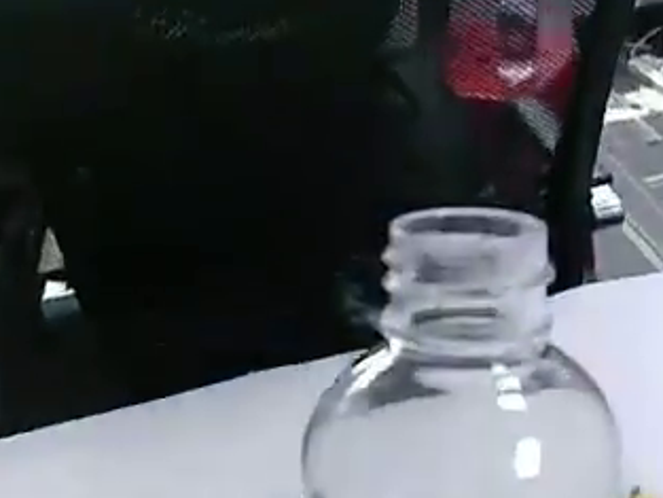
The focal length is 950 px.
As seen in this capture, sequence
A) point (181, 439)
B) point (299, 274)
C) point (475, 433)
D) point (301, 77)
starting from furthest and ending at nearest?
1. point (299, 274)
2. point (301, 77)
3. point (181, 439)
4. point (475, 433)

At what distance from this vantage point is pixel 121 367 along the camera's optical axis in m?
0.79

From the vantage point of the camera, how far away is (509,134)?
2.449 ft

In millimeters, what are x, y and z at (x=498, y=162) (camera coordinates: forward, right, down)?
(762, 134, -70)

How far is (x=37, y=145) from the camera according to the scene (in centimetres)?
67.2

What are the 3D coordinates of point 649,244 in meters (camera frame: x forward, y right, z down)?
(1.779, 0.605, -0.010)

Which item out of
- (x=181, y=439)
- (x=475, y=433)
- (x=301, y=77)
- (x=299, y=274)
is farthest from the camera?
(x=299, y=274)

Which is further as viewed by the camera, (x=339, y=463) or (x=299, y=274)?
(x=299, y=274)

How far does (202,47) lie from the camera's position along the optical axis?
0.63 meters

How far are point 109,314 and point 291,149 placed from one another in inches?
8.70

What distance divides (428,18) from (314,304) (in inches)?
10.34

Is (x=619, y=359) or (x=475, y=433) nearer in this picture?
(x=475, y=433)

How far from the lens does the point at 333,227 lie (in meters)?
0.77

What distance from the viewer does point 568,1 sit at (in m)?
0.67

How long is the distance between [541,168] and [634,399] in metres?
0.29

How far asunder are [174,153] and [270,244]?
0.376 ft

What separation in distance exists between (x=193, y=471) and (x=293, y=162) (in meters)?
0.26

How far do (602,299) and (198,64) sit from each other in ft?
1.00

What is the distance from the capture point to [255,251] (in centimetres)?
76.9

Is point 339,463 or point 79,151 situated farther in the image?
point 79,151

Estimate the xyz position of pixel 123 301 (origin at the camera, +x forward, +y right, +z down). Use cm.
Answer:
(79.0, -16.5, 4.3)

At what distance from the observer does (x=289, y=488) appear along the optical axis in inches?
20.52

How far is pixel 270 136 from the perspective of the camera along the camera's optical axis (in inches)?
27.34
